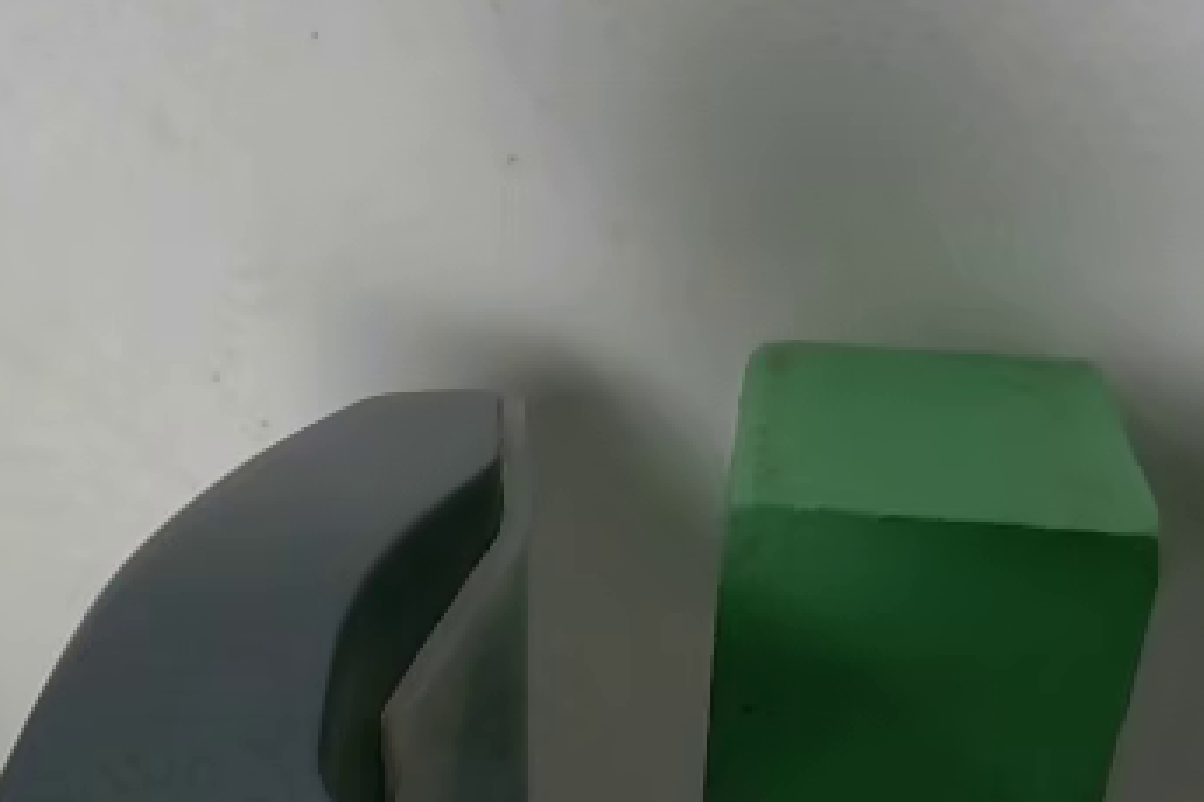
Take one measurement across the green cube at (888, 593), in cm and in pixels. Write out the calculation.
Real span ≈ 3.7 cm
Endpoints: (724, 577), (1145, 618)
Span in the image = √((1145 − 724)² + (618 − 577)²) = 423 px
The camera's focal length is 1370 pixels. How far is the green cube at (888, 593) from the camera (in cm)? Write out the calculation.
Distance from the camera = focal length × real span ÷ span in the image = 1370 × 3.7 ÷ 423 = 12.0 cm
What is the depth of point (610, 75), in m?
0.14
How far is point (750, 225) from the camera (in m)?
0.15
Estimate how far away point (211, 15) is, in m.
0.15
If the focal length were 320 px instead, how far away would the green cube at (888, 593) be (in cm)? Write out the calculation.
Distance from the camera = focal length × real span ÷ span in the image = 320 × 3.7 ÷ 423 = 2.8 cm
